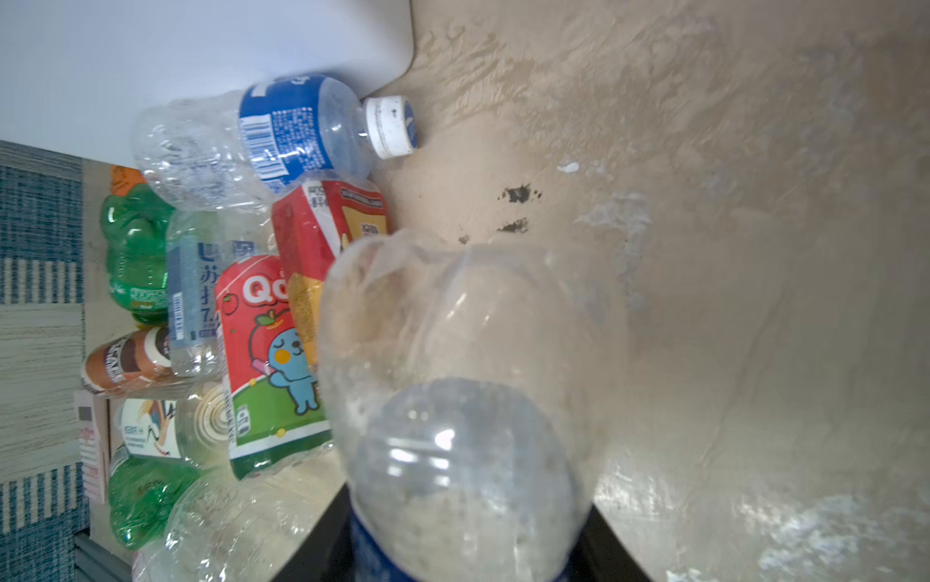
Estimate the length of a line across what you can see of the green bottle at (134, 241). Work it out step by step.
Actual size ≈ 11.4 cm
Opposite edges: (130, 311), (138, 183)
Size in the image = √((138 − 130)² + (311 − 183)²) = 128 px
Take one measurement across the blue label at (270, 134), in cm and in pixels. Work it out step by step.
Actual size ≈ 4.4 cm
Opposite edges: (241, 136), (320, 132)
Size in the image = √((320 − 241)² + (136 − 132)²) = 79 px
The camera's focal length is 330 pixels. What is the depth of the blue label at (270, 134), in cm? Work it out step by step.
Distance from the camera = focal length × actual size / size in the image = 330 × 4.4 / 79 = 18.4 cm
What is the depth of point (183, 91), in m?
0.198
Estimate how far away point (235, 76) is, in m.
0.192
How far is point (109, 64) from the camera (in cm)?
17.2
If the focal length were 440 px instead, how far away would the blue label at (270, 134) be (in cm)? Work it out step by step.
Distance from the camera = focal length × actual size / size in the image = 440 × 4.4 / 79 = 24.5 cm
